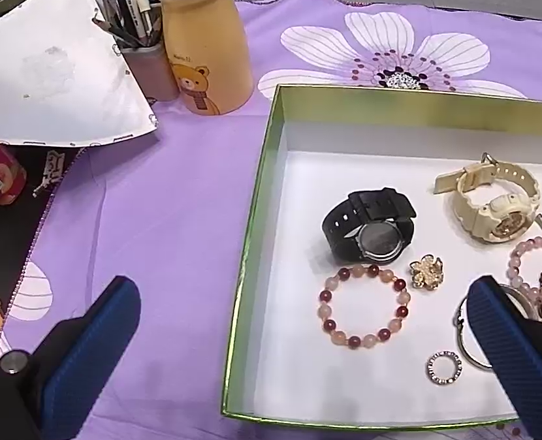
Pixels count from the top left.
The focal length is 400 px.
estimated depth of the spot at pixel (95, 228): 30.3 cm
the spot at pixel (194, 245) observed depth: 29.0 cm
the spot at pixel (200, 422) distance from viewpoint: 23.0 cm
depth at the spot at pixel (236, 266): 28.0 cm
the spot at pixel (465, 130) distance from lens: 26.6 cm
the spot at pixel (328, 416) z distance from camera: 22.3 cm
